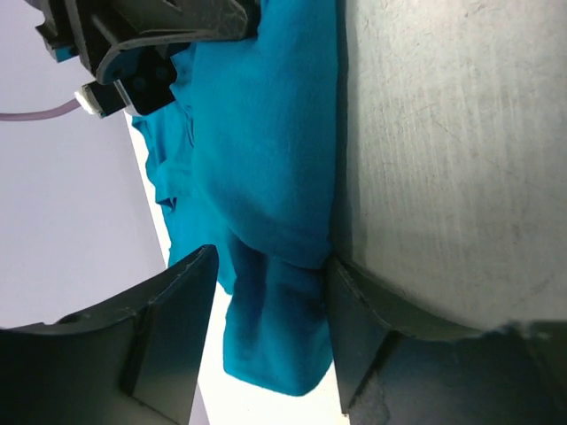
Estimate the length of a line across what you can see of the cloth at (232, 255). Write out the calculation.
Actual size: about 12.8 cm
Edges: (231, 374), (236, 42)
Apparent size = sqrt((236 - 231)^2 + (374 - 42)^2) = 332 px
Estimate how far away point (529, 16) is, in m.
0.07
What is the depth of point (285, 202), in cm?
11.8
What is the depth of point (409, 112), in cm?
9.7
